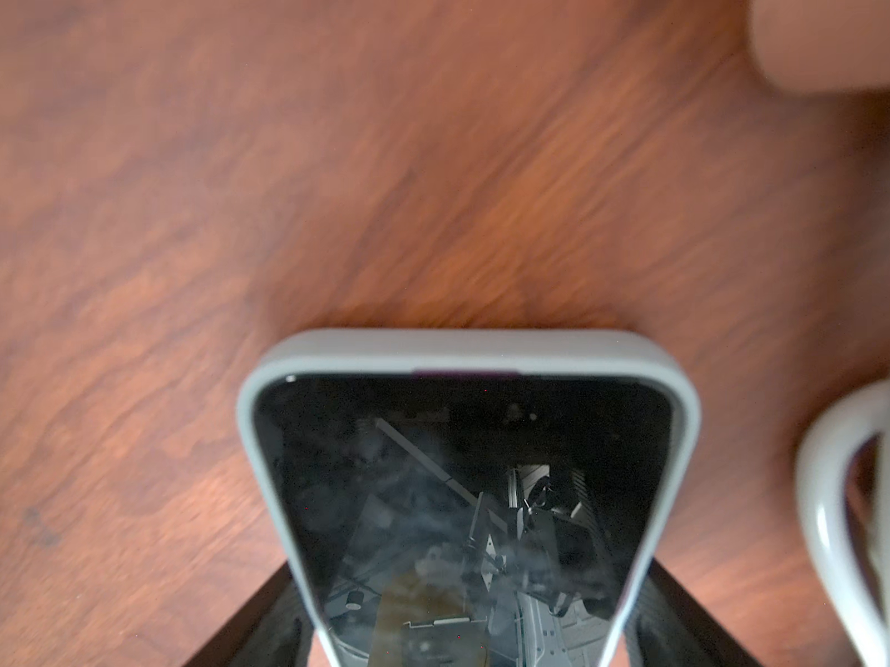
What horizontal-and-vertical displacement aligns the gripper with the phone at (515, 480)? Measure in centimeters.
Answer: right 0.7 centimeters and up 3.9 centimeters
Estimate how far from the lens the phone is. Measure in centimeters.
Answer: about 6.5 centimeters
